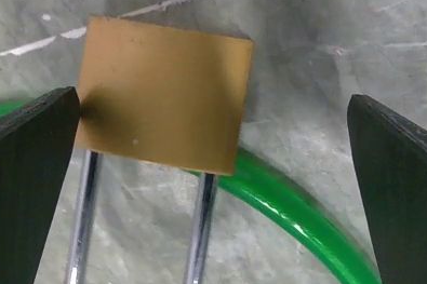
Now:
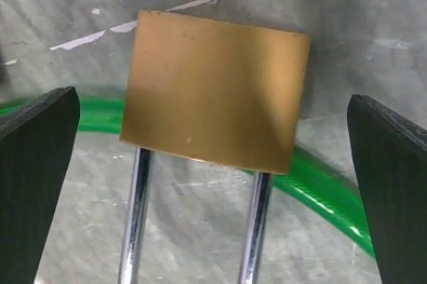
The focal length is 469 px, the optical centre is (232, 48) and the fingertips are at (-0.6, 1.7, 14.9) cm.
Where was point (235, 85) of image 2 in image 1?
[183, 88]
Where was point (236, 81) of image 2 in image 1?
[183, 84]
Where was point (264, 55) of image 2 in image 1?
[211, 60]
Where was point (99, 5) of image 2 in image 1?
[50, 11]
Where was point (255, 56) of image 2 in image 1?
[203, 61]
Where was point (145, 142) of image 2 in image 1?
[95, 144]
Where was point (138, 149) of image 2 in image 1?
[88, 152]
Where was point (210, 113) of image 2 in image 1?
[158, 116]
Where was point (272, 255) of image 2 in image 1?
[220, 257]
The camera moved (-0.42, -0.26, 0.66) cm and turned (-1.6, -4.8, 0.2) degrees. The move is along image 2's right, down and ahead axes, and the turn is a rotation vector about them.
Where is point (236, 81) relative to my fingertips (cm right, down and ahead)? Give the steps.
In image 1: (183, 84)
Lens distortion: small
With the camera's turn undone = (183, 84) rotated by (1.6, 4.8, -0.2) degrees = (223, 71)
Disparity in x = 223 - 236 = -13 px
Pixels from centre = 223 - 232 = -9 px
Depth = (focal length * move right - pixels from centre * move ahead) / disparity = (469 * (-0.42) - (-9) * 0.66) / (-13) = (-196.98 - (-5.94)) / (-13) = -191.04 / (-13) = 14.7 cm
Right of the camera = (x - centre x) * depth / focal length = (236 - 232) * 14.7 / 469 = 0.1 cm
Down from the camera = (y - centre y) * depth / focal length = (81 - 48) * 14.7 / 469 = 1.0 cm
Offset = (right, down, depth) - fingertips = (0.1, 1.0, 14.7) - (-0.6, 1.7, 14.9) = (0.7, -0.7, -0.2) cm
Between the fingers? yes
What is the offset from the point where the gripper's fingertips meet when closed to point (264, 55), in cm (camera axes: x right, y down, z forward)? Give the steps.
In image 1: (211, 60)
Lens distortion: small
With the camera's turn undone = (211, 60) rotated by (1.6, 4.8, -0.2) degrees = (250, 47)
Disparity in x = 250 - 264 = -14 px
Pixels from centre = 250 - 232 = 18 px
Depth = (focal length * move right - pixels from centre * move ahead) / disparity = (469 * (-0.42) - 18 * 0.66) / (-14) = (-196.98 - 11.88) / (-14) = -208.86 / (-14) = 14.9 cm
Right of the camera = (x - centre x) * depth / focal length = (264 - 232) * 14.9 / 469 = 1.0 cm
Down from the camera = (y - centre y) * depth / focal length = (55 - 48) * 14.9 / 469 = 0.2 cm
Offset = (right, down, depth) - fingertips = (1.0, 0.2, 14.9) - (-0.6, 1.7, 14.9) = (1.6, -1.5, 0.0) cm
Between the fingers? maybe
